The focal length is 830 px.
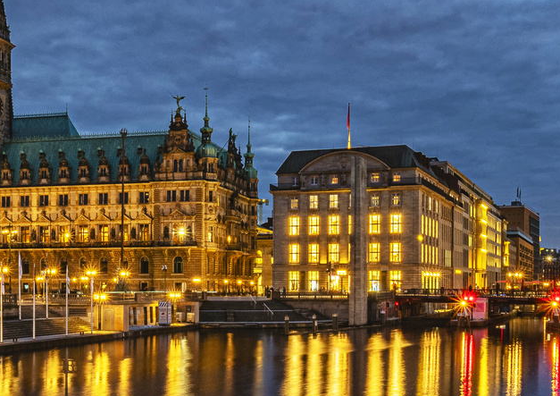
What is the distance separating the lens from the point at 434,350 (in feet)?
249

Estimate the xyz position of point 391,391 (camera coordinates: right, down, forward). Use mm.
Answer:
(5997, 10551, 45290)

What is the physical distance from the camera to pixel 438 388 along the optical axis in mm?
47236

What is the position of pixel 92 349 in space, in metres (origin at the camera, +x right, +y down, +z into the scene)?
(-16.50, 13.29, 70.67)

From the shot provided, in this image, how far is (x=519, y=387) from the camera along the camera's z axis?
4919 centimetres

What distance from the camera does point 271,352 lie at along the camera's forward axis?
2790 inches

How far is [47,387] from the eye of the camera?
42577 millimetres

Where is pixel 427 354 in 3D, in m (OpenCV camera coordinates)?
(12.43, 13.45, 71.66)

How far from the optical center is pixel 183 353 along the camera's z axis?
67.9 metres

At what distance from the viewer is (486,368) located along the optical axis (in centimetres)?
6010

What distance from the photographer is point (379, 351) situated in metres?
73.7

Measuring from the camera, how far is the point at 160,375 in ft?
164
